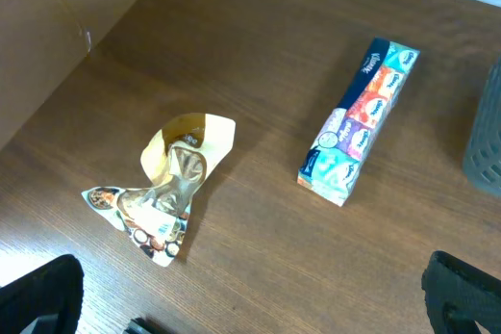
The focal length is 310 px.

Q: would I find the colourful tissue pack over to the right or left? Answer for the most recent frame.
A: right
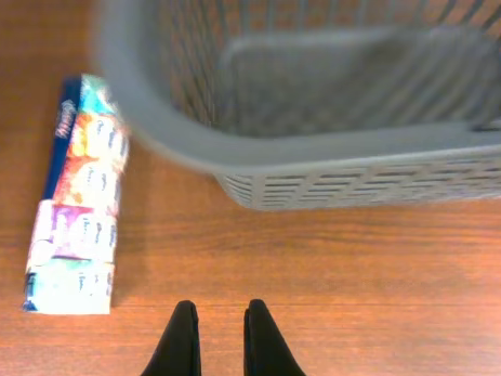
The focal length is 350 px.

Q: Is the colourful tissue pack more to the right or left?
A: left
